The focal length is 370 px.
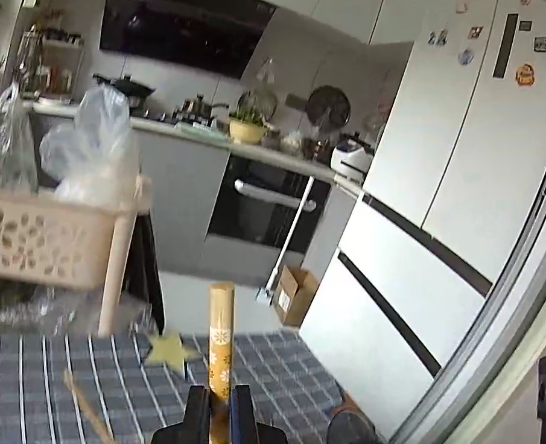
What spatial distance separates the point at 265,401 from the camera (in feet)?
1.823

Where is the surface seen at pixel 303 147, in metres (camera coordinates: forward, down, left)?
(2.322, -0.473, -0.195)

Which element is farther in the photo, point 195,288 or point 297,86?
point 297,86

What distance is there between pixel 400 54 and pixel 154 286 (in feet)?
6.329

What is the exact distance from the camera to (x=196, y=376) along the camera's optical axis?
556 millimetres

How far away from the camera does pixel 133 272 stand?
763 millimetres

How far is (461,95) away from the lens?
112.1 centimetres

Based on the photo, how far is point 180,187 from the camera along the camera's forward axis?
1.851 meters

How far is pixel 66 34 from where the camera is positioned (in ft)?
5.679

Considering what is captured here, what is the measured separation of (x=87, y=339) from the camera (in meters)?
0.536

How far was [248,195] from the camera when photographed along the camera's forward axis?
1964 millimetres

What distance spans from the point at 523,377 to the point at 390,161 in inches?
37.97

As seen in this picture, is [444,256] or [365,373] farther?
[365,373]

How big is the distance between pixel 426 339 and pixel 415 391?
0.162 m

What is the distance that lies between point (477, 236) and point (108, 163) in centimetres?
95.5

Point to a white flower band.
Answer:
[219,347]

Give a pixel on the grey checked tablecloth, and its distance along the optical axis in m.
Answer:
(6,370), 0.406 m

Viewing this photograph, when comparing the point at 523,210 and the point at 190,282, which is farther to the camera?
the point at 190,282

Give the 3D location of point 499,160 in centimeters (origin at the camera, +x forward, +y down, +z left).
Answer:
(93.6, -21.0, -65.8)
